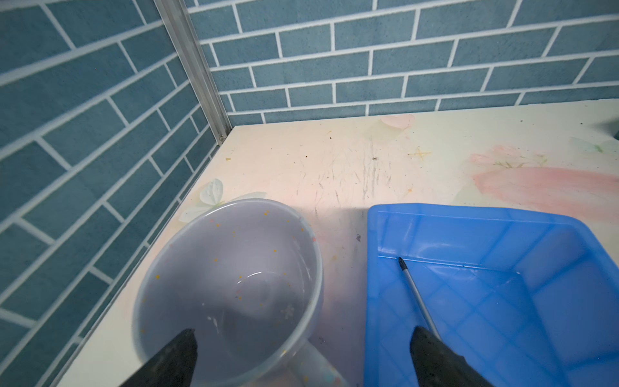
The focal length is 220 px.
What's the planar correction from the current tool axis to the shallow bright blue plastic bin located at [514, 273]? right 7.0 in, then down 1.7 in
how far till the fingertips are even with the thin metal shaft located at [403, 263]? 3.5 in
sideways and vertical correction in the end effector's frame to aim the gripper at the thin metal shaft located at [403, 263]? right 3.5 in, then down 1.9 in
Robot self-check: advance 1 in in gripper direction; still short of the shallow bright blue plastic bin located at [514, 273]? yes
